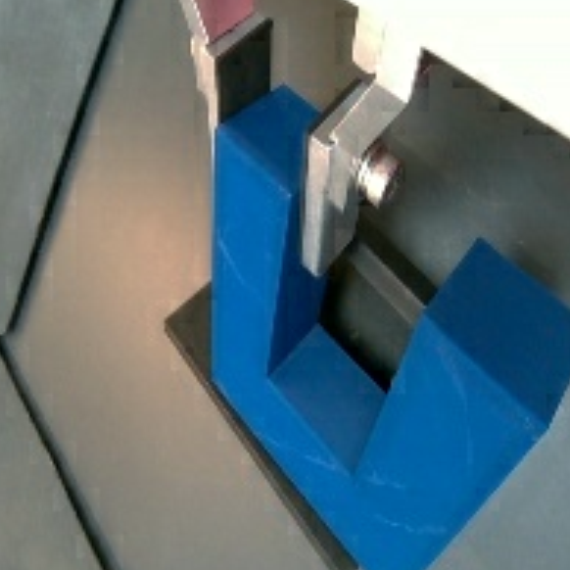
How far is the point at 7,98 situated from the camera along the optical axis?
290mm

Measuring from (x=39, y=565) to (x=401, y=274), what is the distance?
272 millimetres

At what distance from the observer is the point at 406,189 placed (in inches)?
7.95

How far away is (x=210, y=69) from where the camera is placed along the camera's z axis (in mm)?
126

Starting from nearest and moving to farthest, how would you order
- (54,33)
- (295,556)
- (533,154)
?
(533,154) → (295,556) → (54,33)

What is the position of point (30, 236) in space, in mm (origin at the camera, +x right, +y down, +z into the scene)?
(-184, -26, 319)

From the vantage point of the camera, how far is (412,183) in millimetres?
201

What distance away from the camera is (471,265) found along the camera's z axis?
0.389 ft

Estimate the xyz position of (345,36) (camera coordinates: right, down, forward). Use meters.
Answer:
(0.028, -0.086, 0.216)

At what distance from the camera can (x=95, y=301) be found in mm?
301

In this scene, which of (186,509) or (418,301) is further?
(186,509)

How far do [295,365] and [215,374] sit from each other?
3.9cm

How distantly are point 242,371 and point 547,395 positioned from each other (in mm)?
100

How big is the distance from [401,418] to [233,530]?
0.506 ft

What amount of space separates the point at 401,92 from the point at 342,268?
0.111 m

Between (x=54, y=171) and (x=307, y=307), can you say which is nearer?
(x=307, y=307)

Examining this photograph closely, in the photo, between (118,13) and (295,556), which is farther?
(118,13)

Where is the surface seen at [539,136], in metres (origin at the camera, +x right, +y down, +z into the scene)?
(0.095, -0.042, 0.179)

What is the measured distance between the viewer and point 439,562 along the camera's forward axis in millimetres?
194

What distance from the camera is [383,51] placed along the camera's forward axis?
10.0 cm

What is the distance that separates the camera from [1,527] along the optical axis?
29.3 centimetres

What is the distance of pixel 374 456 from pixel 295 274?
0.047 metres

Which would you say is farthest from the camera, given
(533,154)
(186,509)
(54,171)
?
(54,171)
